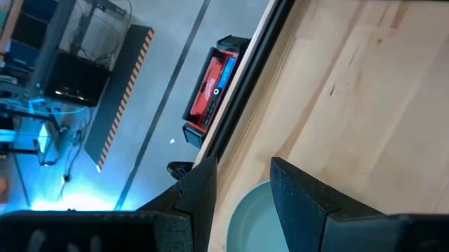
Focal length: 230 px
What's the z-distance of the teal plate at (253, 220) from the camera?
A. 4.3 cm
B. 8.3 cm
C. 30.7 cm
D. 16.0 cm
C. 30.7 cm
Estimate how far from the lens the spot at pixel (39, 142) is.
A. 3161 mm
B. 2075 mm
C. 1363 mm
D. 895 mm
A. 3161 mm
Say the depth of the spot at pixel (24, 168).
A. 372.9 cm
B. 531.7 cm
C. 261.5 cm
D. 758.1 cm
A. 372.9 cm
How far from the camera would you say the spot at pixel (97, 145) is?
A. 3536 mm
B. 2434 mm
B. 2434 mm
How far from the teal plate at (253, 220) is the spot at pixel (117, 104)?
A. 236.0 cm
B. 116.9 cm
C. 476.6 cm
A. 236.0 cm
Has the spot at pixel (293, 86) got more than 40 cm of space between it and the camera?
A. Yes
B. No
B. No
